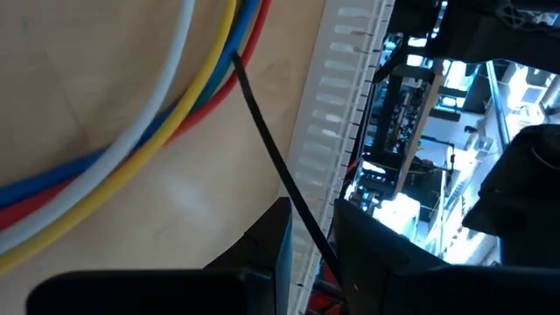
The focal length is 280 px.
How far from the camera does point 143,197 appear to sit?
11.9cm

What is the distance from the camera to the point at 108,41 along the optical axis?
8.6 cm

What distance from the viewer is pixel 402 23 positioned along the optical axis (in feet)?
1.424

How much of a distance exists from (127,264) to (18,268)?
0.142 ft

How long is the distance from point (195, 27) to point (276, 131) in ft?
0.386

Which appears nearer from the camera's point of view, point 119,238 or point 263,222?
point 263,222

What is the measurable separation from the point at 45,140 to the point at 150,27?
0.049m

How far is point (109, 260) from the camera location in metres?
0.114

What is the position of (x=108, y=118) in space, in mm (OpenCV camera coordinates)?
(-59, -13, 94)

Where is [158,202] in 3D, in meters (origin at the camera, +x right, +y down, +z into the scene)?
(-0.057, 0.021, 0.129)

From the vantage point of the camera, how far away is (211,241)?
0.610ft

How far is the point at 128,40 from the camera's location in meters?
0.091

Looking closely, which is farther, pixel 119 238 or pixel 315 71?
pixel 315 71

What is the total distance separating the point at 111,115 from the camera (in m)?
0.094

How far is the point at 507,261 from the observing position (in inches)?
7.44

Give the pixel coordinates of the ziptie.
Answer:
[272, 149]

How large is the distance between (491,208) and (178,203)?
8.53 inches

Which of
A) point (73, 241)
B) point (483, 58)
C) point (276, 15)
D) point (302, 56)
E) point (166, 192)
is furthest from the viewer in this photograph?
point (483, 58)
